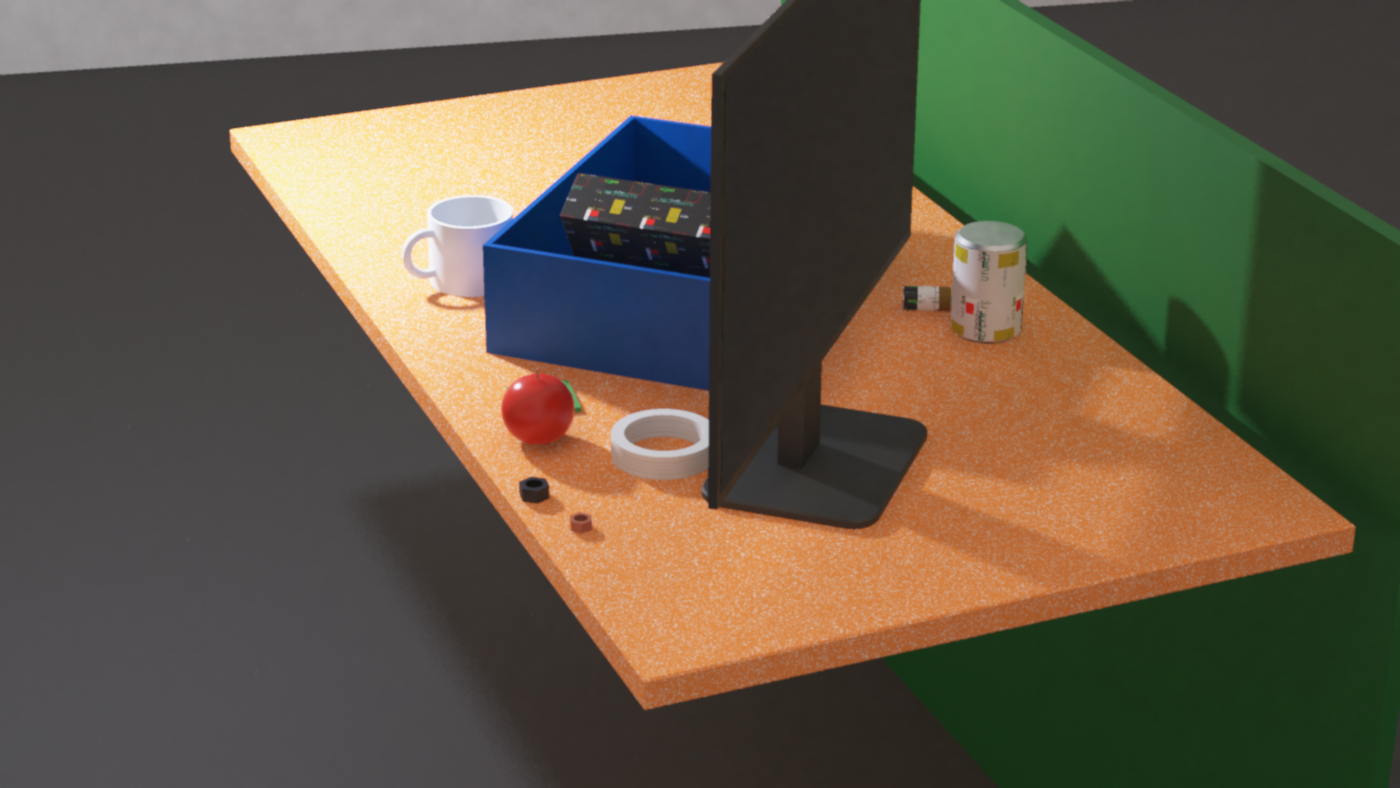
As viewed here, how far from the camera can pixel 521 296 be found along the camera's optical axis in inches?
110.03

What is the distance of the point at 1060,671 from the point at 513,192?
33.39 inches

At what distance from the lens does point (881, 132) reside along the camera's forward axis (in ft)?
8.682

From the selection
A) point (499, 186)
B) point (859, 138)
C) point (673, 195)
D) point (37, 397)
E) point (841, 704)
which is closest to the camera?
point (859, 138)

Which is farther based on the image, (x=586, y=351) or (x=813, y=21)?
(x=586, y=351)

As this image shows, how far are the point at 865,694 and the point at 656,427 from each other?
1058 millimetres

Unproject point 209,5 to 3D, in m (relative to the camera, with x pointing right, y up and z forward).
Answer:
(-1.024, 0.811, 5.777)

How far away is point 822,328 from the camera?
8.350ft

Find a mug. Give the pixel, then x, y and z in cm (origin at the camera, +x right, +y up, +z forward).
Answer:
[458, 242], at (-25.6, 16.1, 293.7)

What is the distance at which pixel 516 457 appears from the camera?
263.2cm

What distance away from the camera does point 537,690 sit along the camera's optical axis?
3630 mm

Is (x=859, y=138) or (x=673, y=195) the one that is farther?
(x=673, y=195)

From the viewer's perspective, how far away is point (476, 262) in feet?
9.669

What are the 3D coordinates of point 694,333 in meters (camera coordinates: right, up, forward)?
(-0.005, 0.060, 2.741)

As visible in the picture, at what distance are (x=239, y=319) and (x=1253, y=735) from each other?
2.310 metres

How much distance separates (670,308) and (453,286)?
0.326 meters

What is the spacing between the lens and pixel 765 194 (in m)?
2.301

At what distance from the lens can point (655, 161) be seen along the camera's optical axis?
312.8cm

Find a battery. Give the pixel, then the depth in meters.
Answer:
(927,298), 2.922 meters
